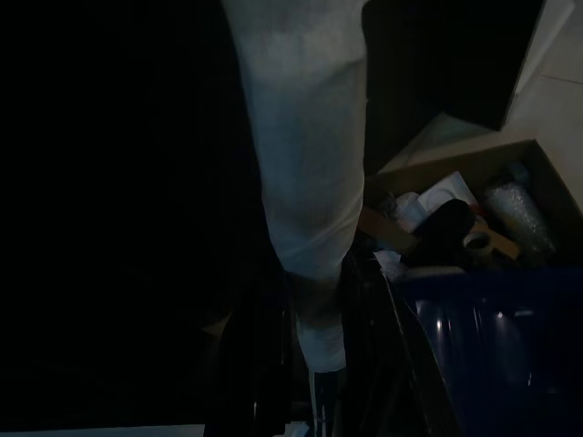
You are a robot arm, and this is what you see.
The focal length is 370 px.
### Taking depth into account, what's the distance between the surface at 510,317 and the surface at 305,223 (centimetres)? No need to be exact. Use a full sentence.
The vector from the surface at 510,317 to the surface at 305,223 has a length of 62 cm.

### Which object has the greater depth, the surface at 305,223 or the surface at 414,190? Use a full sentence.
Of the pair the surface at 305,223 and the surface at 414,190, the one farther out is the surface at 414,190.

### Looking at this photo, what's the depth of the surface at 492,238 (centimetres)? No need to be exact. Use a full sentence.
The surface at 492,238 appears at a camera distance of 65 cm.

### How far is the surface at 478,227 from where the picture was taken (centimetres)? No need to be exact. Use a full sentence.
Measured from the camera, the surface at 478,227 is 66 cm away.

### how about the surface at 491,360, is it farther than 100 cm from the camera
True or false?
False

### is the surface at 510,317 further away than 20 cm from cam
True or false?
True

### Camera-to-surface at 500,251 range (centimetres)? No need to be exact. Use a full sentence.
The surface at 500,251 lies at roughly 64 cm from the camera.

